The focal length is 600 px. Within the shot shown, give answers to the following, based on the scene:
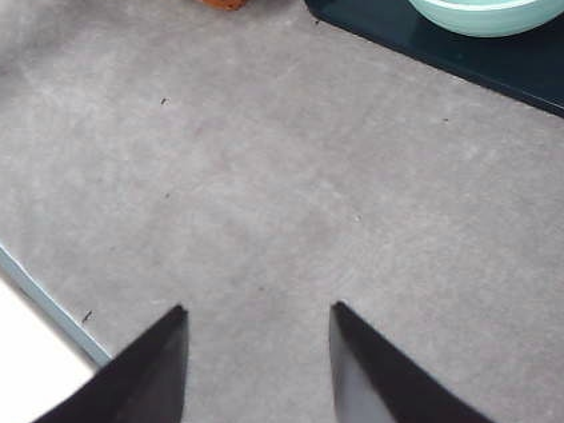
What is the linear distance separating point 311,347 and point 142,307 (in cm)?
11.0

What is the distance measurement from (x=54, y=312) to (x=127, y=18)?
238 mm

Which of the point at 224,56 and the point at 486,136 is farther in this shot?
the point at 224,56

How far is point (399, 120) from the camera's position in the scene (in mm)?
357

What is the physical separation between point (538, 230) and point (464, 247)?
3.6cm

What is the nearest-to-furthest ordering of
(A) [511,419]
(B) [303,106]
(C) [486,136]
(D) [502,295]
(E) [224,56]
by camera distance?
(A) [511,419] → (D) [502,295] → (C) [486,136] → (B) [303,106] → (E) [224,56]

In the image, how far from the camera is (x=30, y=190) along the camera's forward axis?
1.431ft

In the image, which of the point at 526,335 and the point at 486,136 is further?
the point at 486,136

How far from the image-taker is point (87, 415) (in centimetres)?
8.1

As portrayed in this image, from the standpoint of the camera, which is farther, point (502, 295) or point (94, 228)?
point (94, 228)

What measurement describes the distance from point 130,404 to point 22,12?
0.53 metres

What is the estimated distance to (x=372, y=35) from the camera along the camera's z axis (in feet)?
1.25

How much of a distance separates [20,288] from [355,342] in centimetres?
36.1

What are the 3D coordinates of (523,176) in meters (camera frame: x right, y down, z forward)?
(0.126, -0.018, 0.321)

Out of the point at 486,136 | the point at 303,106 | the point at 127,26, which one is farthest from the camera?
the point at 127,26

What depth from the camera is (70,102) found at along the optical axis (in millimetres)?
458

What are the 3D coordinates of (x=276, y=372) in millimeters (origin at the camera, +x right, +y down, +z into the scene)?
(-3, 86, 325)

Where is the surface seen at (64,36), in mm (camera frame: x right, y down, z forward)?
(-182, -146, 490)

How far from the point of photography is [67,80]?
46.9cm

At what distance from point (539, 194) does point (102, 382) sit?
277 millimetres

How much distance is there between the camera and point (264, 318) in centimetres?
33.8

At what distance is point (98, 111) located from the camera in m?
0.44

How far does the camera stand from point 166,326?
0.11 m
